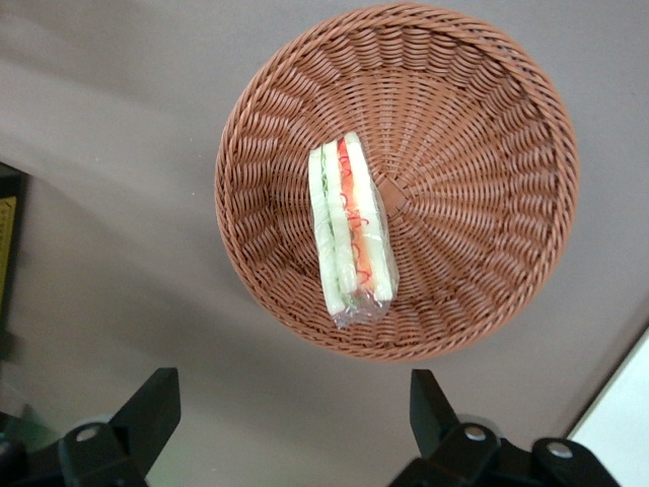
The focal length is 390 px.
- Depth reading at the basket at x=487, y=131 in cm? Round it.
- 34 centimeters.
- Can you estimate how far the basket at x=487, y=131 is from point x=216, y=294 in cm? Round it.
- 31 centimeters.
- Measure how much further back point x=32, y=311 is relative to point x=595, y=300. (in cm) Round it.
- 8 centimeters.
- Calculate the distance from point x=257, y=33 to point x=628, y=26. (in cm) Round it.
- 30 centimeters.
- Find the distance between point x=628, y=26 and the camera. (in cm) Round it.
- 31 centimeters.
